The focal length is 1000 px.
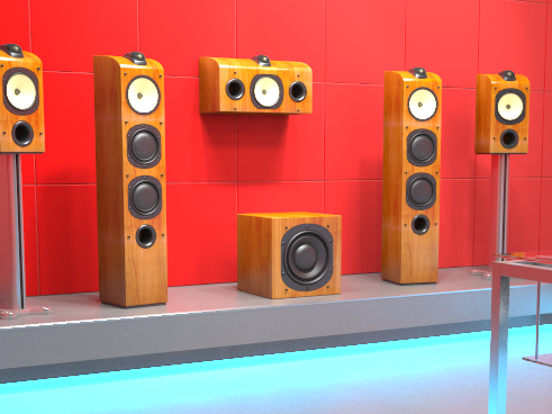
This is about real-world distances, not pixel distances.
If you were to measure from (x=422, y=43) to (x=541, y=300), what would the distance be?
154cm

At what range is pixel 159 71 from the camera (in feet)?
13.7

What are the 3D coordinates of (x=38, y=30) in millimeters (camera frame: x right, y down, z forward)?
(-1041, -767, 4473)

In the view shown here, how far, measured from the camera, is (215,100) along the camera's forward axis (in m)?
4.69

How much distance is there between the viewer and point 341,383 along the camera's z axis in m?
3.85

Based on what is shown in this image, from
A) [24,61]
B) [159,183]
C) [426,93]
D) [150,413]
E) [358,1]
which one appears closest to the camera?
[150,413]

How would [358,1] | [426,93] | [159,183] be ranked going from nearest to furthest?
1. [159,183]
2. [426,93]
3. [358,1]

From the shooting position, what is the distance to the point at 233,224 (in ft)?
16.3

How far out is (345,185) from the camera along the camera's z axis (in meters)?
5.26

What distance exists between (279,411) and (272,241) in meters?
1.11

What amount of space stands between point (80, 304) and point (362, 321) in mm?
1234

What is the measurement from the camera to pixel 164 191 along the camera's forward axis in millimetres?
4212

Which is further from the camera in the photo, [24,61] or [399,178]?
[399,178]

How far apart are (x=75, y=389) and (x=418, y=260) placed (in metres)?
1.89

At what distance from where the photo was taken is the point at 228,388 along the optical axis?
376cm

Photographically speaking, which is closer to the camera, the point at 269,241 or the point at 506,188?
the point at 269,241

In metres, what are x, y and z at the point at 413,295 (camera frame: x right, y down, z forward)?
(0.63, 0.40, 4.53)

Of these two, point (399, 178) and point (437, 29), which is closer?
point (399, 178)

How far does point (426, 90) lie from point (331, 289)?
1087 millimetres

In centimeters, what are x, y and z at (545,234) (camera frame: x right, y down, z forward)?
(161, 17, 595)

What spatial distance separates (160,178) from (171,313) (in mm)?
587

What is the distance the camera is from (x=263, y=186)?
5.03 m

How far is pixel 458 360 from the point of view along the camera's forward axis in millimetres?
4268
